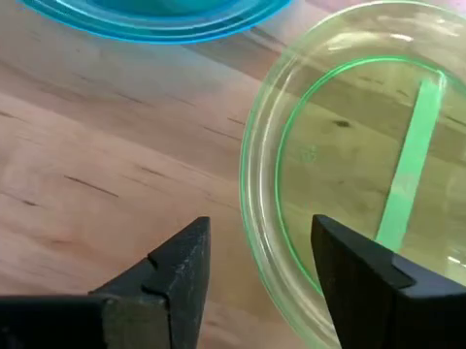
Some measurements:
Determine which is closer to the fingertips between the cyan-blue plate at pixel (159, 19) and the yellow-green plate at pixel (382, 184).
Answer: yellow-green plate
